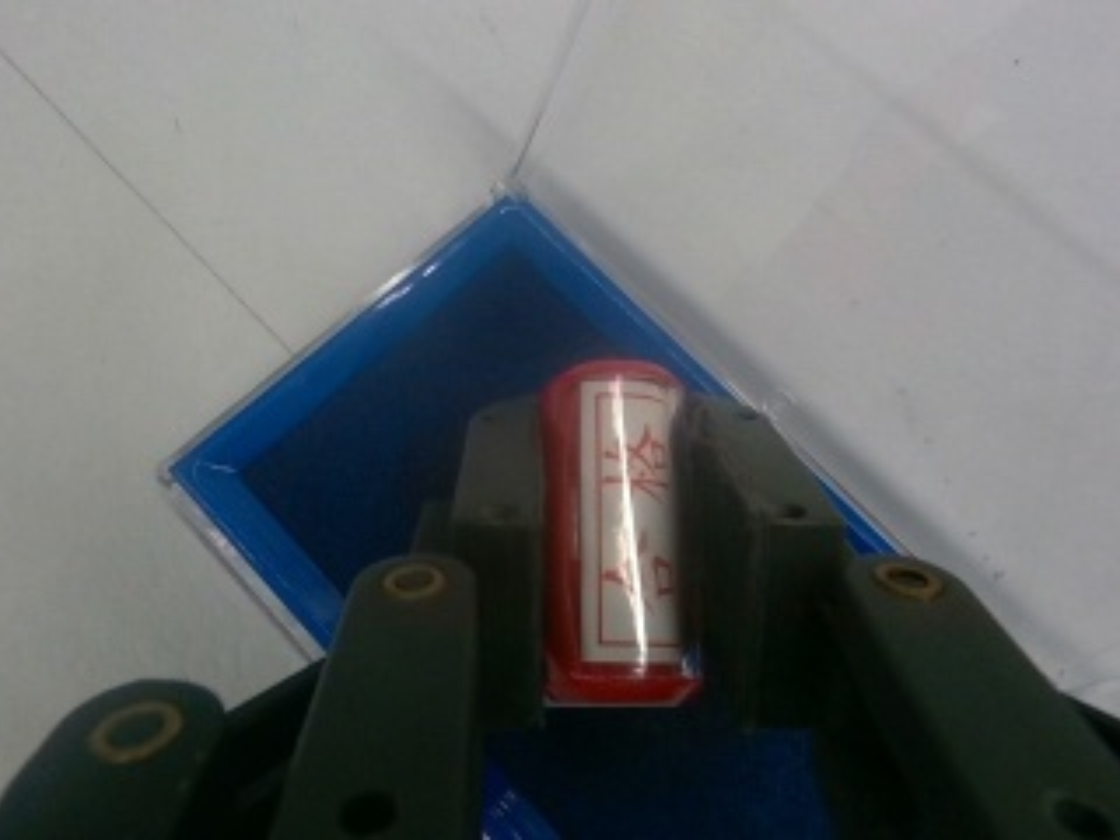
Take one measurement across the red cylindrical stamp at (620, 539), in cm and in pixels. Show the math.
Real size ≈ 4.1 cm
Edges: (618, 361), (623, 701)
Size in the image = √((623 - 618)² + (701 - 361)²) = 340 px
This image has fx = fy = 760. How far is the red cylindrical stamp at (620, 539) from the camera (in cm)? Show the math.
Distance from the camera = focal length × real size / size in the image = 760 × 4.1 / 340 = 9.2 cm
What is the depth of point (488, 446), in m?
0.092
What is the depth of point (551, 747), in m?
0.123
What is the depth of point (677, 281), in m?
0.165
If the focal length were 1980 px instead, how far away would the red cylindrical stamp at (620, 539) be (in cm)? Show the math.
Distance from the camera = focal length × real size / size in the image = 1980 × 4.1 / 340 = 23.9 cm
